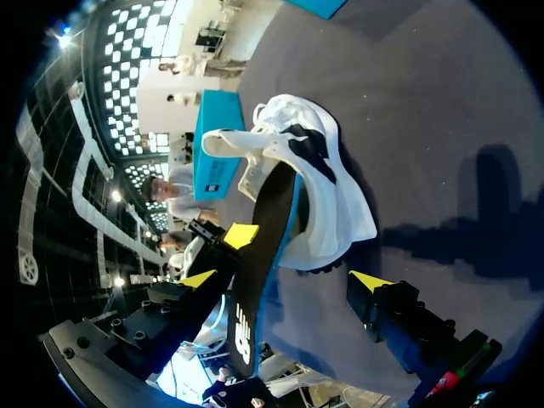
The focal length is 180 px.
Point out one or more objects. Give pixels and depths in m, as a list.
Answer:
- black insole (259, 256): 0.150 m

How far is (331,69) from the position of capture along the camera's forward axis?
0.686ft

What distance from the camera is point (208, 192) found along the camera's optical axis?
689mm

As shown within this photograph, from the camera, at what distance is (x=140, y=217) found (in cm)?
570.0

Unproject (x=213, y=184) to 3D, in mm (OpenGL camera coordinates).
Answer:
(-271, 93, -651)

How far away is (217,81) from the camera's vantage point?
408.5cm

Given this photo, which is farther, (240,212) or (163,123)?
(163,123)

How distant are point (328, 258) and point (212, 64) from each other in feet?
11.255

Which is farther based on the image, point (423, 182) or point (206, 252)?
point (206, 252)

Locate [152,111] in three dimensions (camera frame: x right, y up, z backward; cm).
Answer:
(-401.6, 297.3, -375.2)

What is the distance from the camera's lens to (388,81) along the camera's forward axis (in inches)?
5.61

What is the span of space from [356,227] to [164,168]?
7.454 meters

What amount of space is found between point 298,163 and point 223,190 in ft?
2.024

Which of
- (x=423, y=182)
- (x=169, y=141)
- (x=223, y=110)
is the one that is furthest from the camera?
(x=169, y=141)

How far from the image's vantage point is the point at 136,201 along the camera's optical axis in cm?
550.7

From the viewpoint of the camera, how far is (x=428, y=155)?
0.416ft

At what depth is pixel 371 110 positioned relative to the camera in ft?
0.573

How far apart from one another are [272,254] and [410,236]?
0.144m
